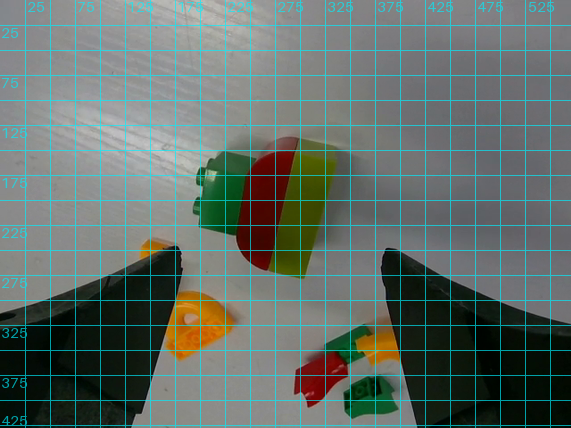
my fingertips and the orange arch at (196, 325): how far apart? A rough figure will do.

11 centimeters

